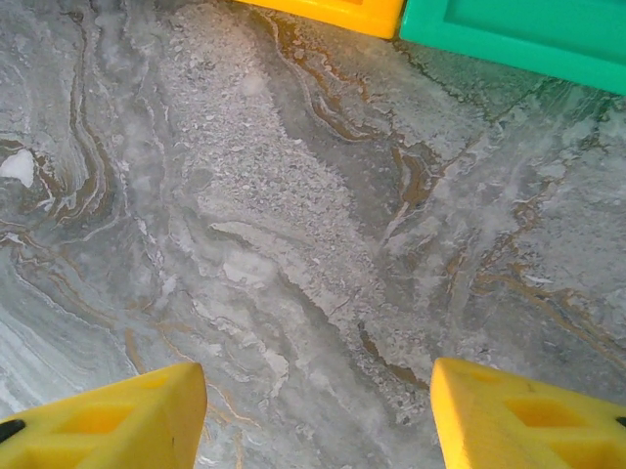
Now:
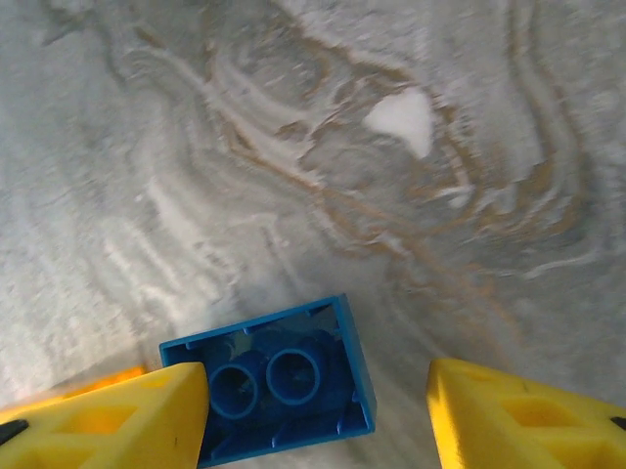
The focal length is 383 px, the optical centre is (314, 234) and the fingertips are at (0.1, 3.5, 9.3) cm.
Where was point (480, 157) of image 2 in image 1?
[58, 181]
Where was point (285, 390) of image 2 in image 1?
out of view
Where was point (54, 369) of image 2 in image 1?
out of view
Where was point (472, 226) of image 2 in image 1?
[56, 218]
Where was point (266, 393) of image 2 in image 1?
out of view
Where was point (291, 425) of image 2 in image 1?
out of view
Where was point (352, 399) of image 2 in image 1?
out of view
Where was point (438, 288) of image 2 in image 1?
[38, 257]
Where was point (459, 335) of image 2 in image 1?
[50, 282]
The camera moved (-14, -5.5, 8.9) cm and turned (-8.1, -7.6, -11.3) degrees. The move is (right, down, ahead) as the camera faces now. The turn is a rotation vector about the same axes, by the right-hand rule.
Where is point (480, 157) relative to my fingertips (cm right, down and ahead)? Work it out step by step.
Match in image 1: (58, 181)
Lens distortion: small
Corrected for the turn = (58, 181) rotated by (8.1, 7.6, 11.3) degrees = (137, 87)
Disparity in x = 137 - 480 = -343 px
Pixels from centre = 137 - 314 = -177 px
Depth = (focal length × move right - pixels from centre × move ahead) / disparity = (383 × (-14) - (-177) × 8.9) / (-343) = (-5362 - (-1575.3)) / (-343) = -3786.7 / (-343) = 11.0 cm
Right of the camera = (x - centre x) × depth / focal length = (480 - 314) × 11.0 / 383 = 4.8 cm
Down from the camera = (y - centre y) × depth / focal length = (157 - 234) × 11.0 / 383 = -2.2 cm
Offset = (right, down, depth) - fingertips = (4.8, -2.2, 11.0) - (0.1, 3.5, 9.3) = (4.7, -5.7, 1.7) cm
Between the fingers? no
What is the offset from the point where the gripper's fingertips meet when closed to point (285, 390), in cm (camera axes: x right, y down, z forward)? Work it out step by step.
Match in image 1: out of view, so can't triangulate
Estimated depth ≈ 9.6 cm
Right of the camera = (x - centre x) × depth / focal length = (285 - 314) × 9.6 / 383 = -0.7 cm
Down from the camera = (y - centre y) × depth / focal length = (390 - 234) × 9.6 / 383 = 3.9 cm
Offset = (right, down, depth) - fingertips = (-0.7, 3.9, 9.6) - (0.1, 3.5, 9.3) = (-0.8, 0.4, 0.3) cm
Between the fingers? yes
